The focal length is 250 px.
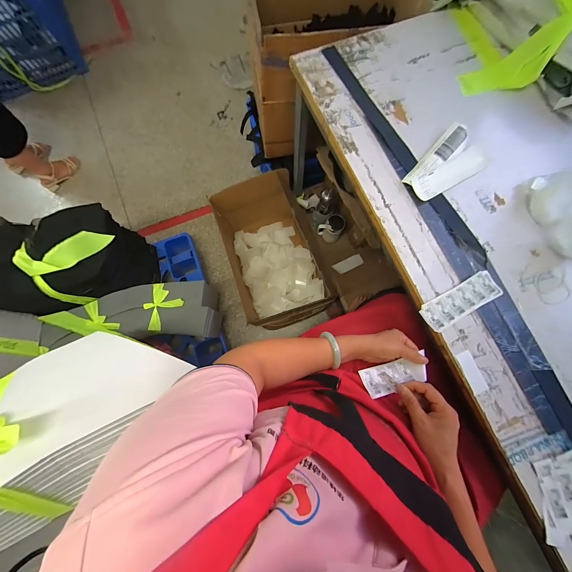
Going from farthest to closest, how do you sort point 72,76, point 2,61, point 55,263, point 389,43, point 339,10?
1. point 72,76
2. point 2,61
3. point 339,10
4. point 55,263
5. point 389,43

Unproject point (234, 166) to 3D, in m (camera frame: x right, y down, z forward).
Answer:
(-0.296, -0.683, 1.422)

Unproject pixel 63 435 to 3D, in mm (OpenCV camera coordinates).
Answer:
(-426, 287, 475)

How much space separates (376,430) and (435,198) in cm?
47.1

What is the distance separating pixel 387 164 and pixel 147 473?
2.092ft

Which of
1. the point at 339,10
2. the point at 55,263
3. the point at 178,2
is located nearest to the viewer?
the point at 55,263

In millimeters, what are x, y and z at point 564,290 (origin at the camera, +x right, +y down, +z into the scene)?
(544, 9, 485)

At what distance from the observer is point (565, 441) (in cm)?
43.8

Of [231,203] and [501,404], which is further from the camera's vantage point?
[231,203]

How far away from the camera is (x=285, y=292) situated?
119.8 centimetres

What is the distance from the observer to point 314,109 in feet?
1.969

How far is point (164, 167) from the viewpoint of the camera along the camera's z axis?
1.362m

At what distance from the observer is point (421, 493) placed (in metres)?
0.259

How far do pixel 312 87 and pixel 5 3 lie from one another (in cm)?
172.9

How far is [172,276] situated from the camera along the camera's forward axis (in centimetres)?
113.9

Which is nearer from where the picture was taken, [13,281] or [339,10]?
[13,281]

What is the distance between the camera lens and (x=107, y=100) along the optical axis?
146.4cm

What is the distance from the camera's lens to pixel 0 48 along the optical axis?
1271 mm

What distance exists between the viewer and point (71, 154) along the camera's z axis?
1.384 metres

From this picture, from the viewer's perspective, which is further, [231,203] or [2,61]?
[2,61]

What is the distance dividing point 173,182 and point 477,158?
52.69 inches

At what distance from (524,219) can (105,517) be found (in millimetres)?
759

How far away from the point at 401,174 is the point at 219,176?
1104mm
